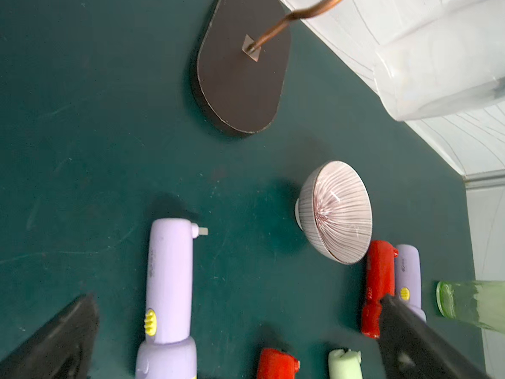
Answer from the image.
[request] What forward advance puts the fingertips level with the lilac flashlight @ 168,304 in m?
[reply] 0.085
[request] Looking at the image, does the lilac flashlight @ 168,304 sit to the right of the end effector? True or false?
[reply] False
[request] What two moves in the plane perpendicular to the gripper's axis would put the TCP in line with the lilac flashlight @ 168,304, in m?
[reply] left by 0.054 and down by 0.110
